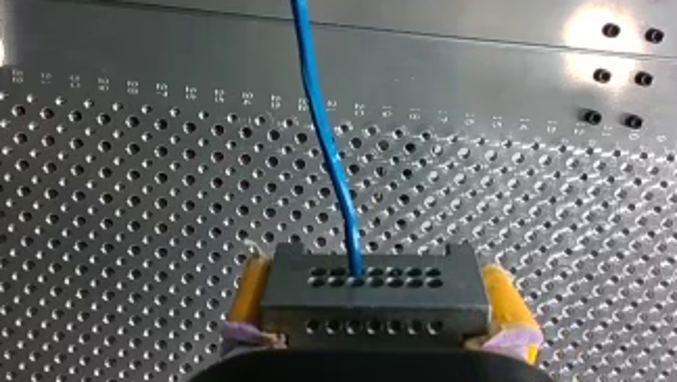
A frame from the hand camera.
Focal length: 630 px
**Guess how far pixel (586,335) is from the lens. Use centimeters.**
That's 50.0 cm.

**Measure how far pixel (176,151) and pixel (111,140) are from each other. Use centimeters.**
About 4.6 cm, straight-line.

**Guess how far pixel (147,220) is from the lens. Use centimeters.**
I'd estimate 48.1 cm.

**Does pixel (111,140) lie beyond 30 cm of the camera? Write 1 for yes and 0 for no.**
1

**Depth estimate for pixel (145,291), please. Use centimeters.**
It's roughly 49.9 cm from the lens.

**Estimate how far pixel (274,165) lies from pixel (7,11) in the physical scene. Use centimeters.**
Estimated: 20.6 cm.

